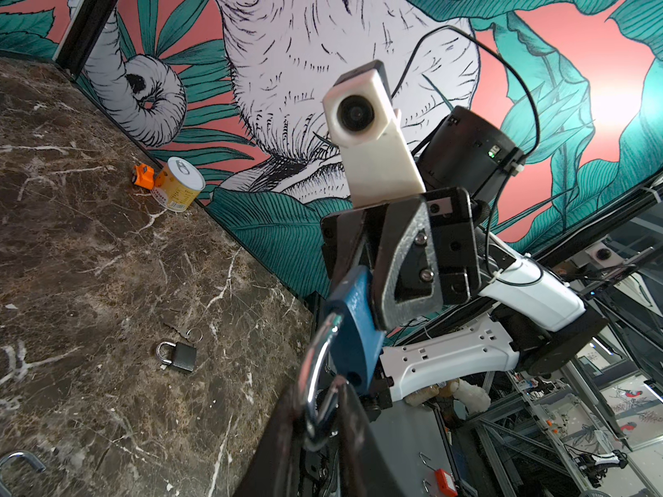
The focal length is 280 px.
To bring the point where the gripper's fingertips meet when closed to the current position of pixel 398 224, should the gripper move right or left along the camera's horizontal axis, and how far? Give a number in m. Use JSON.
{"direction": "right", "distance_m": 0.043}

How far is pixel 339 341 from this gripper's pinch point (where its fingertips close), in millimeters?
22

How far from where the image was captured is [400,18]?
51.3 cm

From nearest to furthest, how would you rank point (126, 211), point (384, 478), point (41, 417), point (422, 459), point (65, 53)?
1. point (384, 478)
2. point (41, 417)
3. point (126, 211)
4. point (65, 53)
5. point (422, 459)

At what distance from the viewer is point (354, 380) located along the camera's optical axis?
115mm

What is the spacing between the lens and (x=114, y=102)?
58.1 centimetres

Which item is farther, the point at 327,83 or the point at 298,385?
the point at 327,83

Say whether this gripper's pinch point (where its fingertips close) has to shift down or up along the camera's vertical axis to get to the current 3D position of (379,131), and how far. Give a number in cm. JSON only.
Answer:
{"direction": "up", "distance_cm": 11.1}

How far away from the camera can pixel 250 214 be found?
0.682 meters

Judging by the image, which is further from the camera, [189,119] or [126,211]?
[189,119]

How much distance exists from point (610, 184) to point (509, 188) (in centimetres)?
20.9

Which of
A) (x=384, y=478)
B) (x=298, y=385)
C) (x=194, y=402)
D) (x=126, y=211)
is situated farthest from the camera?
(x=126, y=211)

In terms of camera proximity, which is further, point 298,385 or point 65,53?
point 65,53

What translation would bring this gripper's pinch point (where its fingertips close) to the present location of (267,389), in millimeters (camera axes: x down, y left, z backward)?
(163, 97, -352)

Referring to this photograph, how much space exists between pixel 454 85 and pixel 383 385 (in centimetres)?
53.3

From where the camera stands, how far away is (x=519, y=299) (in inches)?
13.27

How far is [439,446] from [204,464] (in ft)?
2.343

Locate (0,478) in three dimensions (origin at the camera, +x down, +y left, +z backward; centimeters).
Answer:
(16.2, 24.9, -19.9)

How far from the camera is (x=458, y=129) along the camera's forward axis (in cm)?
23.0

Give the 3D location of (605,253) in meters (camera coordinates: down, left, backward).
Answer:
(0.009, -0.607, -0.663)

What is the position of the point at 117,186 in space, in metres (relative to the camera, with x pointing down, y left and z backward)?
(-0.097, 0.357, -0.439)

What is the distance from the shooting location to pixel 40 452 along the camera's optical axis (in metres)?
0.221

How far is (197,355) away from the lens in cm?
38.4

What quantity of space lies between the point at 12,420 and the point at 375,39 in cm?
68.8

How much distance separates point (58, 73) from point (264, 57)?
1.257 feet

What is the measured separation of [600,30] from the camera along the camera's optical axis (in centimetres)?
51.9

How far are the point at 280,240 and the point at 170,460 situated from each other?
47.8 centimetres
